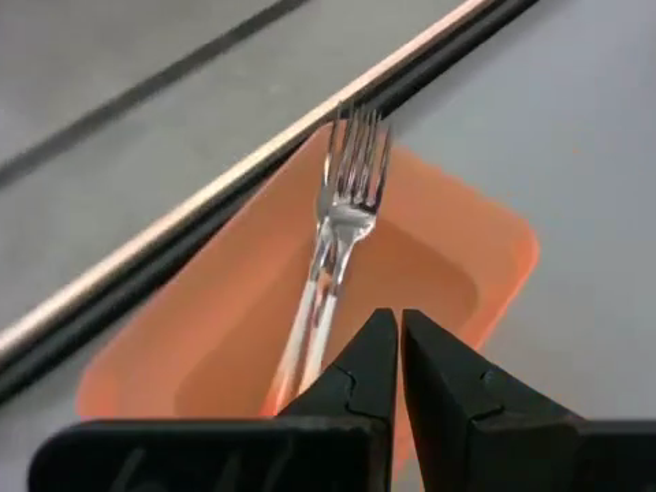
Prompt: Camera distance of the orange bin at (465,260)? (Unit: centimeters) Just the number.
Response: 25.9

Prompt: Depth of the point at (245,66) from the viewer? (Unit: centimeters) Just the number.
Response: 147.2

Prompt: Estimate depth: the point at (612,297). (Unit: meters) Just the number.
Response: 0.241

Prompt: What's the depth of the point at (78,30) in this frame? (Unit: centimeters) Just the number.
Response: 161.6

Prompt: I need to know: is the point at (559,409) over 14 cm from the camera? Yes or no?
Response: no

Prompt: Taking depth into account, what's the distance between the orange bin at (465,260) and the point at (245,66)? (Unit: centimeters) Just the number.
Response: 139.6

